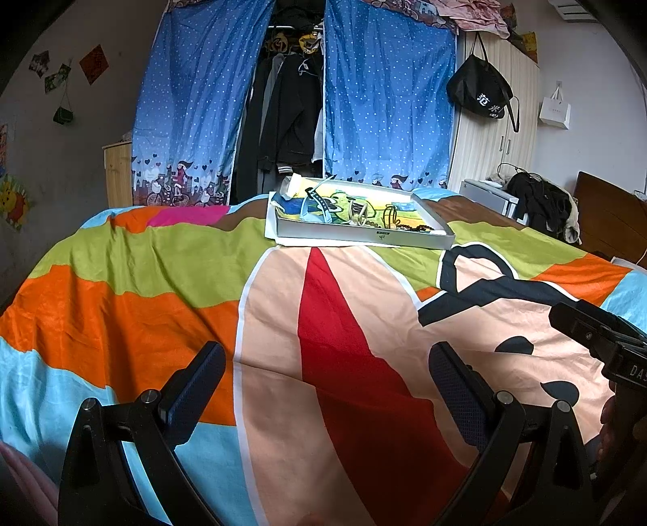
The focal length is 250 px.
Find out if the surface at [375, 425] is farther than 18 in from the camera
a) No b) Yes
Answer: a)
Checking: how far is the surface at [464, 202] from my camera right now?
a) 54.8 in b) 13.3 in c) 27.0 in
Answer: c)
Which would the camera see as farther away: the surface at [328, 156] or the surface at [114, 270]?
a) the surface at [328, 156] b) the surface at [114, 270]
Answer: a)
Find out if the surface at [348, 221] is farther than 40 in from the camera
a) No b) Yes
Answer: a)
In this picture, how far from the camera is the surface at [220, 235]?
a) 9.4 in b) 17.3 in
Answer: b)
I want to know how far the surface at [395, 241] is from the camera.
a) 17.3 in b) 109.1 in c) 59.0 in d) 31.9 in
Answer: a)
